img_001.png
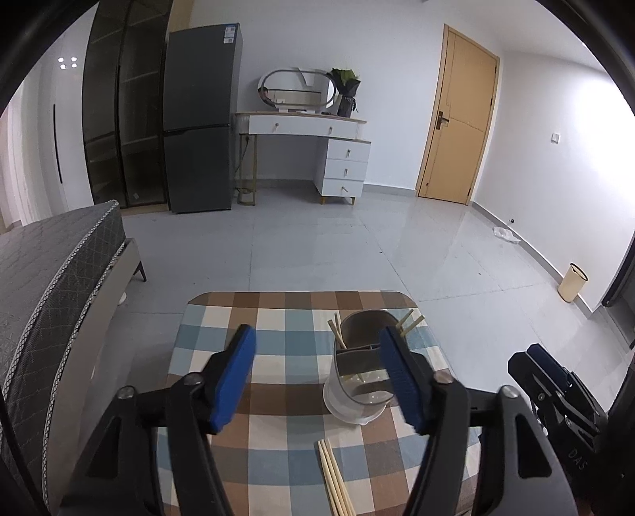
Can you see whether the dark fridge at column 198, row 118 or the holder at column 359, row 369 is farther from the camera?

dark fridge

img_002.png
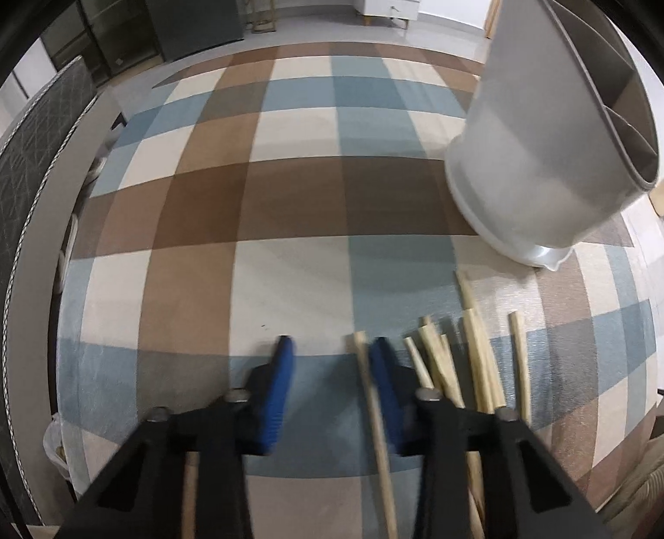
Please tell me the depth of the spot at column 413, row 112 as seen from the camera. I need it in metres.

0.19

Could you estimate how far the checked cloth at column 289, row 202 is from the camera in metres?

0.15

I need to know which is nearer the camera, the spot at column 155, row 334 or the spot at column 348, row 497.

spot at column 348, row 497

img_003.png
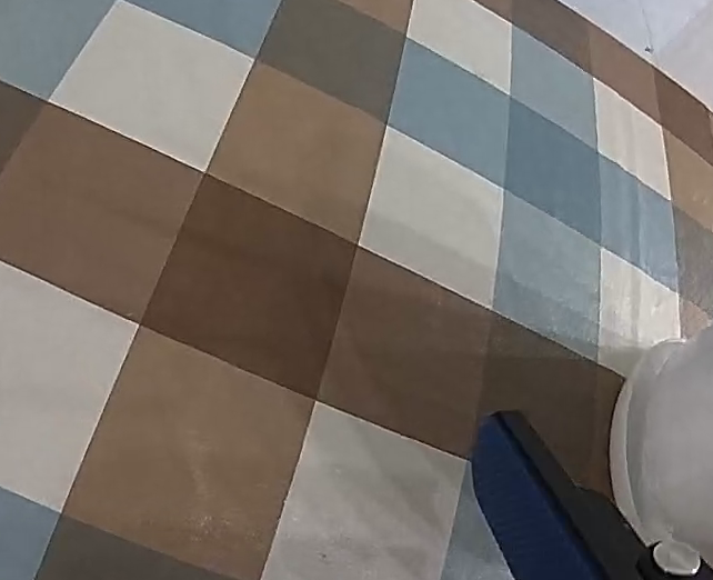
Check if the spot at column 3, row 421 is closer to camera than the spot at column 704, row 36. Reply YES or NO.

YES

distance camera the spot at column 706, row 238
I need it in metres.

0.38

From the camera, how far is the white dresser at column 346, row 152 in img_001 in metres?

1.64

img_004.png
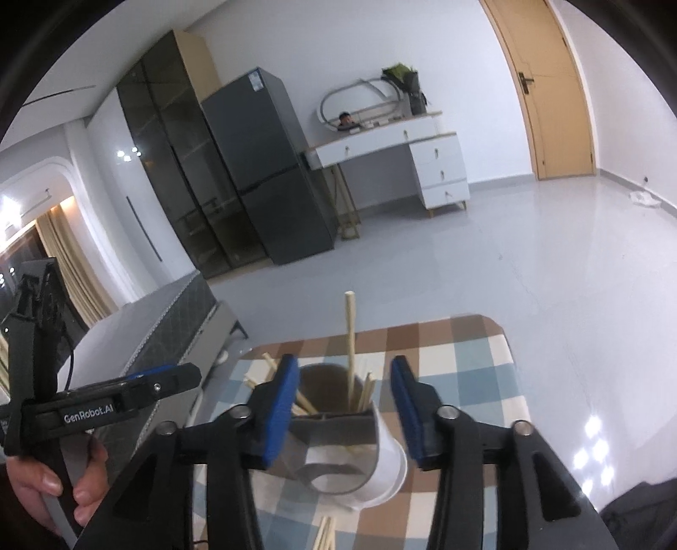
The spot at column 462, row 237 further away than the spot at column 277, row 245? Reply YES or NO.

NO

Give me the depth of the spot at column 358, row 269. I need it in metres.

1.47

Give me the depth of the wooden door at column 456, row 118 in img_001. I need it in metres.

1.95

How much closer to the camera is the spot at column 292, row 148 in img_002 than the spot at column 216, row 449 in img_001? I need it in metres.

0.11

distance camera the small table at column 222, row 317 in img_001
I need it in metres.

0.51

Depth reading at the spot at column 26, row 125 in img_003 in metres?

0.21

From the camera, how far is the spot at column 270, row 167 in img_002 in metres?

0.16

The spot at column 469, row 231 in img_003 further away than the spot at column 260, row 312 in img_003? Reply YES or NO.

YES

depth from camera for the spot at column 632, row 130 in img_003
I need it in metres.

0.38

